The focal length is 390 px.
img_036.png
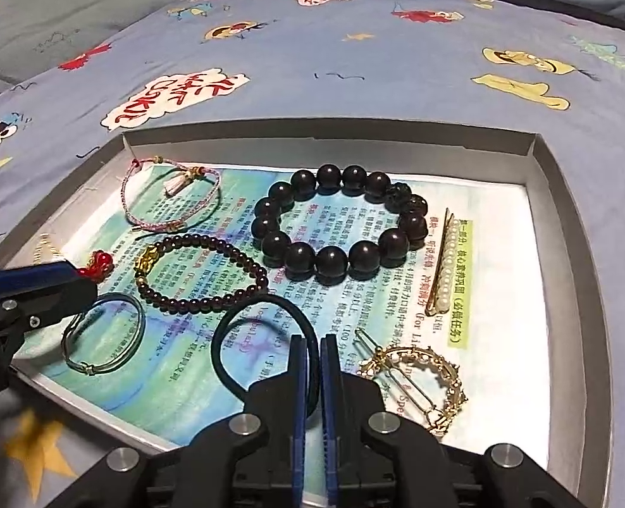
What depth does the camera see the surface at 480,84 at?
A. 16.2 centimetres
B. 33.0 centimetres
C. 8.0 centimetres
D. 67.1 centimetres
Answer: B
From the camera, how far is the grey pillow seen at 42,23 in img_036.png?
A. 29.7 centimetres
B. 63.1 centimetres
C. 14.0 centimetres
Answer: B
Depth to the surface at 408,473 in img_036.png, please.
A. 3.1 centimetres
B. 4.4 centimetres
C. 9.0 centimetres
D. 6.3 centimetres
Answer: D
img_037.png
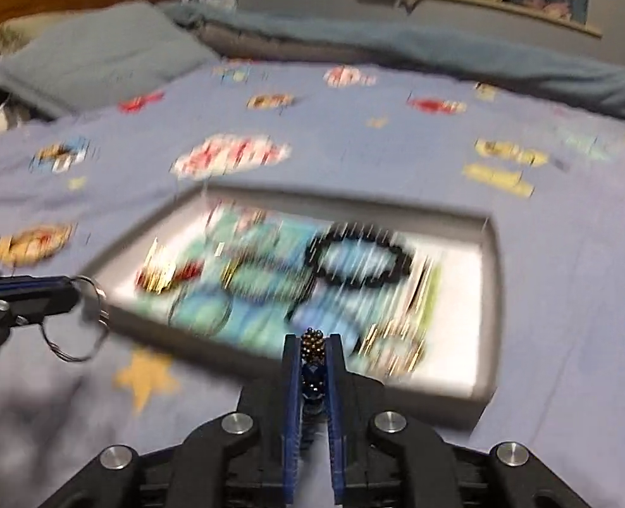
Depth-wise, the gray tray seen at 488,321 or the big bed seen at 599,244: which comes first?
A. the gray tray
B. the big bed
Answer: A
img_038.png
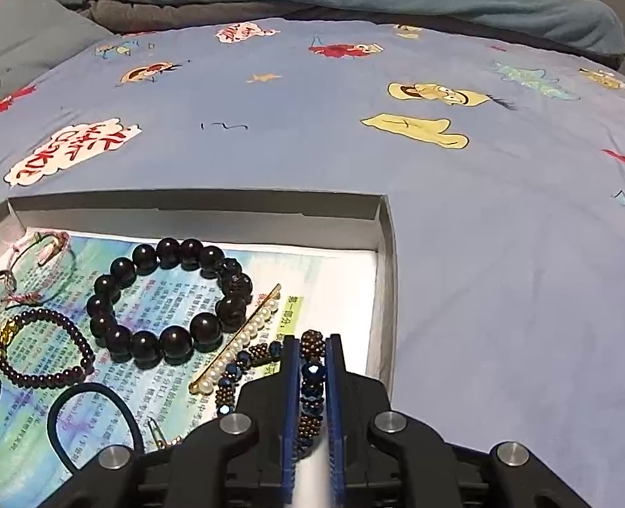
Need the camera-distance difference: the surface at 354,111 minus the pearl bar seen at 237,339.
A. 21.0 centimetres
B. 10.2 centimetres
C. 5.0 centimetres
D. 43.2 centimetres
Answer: A
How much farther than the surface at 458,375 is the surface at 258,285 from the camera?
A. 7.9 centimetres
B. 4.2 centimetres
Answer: B
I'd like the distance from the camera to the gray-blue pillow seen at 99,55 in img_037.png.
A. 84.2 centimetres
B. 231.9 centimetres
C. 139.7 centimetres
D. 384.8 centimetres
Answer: A
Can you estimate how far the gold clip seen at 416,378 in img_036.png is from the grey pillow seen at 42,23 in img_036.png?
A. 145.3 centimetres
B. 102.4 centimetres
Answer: B
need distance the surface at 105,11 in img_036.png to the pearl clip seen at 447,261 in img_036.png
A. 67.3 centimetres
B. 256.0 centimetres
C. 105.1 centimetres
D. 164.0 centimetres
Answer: C
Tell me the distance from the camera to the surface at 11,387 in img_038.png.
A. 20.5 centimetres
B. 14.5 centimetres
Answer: B
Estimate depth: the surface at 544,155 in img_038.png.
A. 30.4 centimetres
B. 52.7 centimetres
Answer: A
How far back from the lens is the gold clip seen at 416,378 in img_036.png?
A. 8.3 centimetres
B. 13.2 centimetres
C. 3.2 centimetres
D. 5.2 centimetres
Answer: B
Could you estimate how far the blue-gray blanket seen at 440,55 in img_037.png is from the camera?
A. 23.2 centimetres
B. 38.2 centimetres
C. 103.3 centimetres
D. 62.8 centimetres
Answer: C
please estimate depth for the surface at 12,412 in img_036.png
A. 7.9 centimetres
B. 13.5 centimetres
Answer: B
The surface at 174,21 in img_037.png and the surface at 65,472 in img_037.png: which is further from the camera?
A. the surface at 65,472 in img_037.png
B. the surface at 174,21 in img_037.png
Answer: B
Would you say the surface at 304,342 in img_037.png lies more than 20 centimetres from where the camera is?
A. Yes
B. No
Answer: B
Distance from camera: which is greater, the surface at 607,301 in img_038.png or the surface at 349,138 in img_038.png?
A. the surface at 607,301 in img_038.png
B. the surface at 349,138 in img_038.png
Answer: B
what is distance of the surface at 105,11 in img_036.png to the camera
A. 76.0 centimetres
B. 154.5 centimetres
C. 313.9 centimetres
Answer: A
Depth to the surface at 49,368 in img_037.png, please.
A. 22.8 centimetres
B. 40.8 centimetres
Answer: A
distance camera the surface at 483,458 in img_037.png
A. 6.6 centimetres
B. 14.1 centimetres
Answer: A
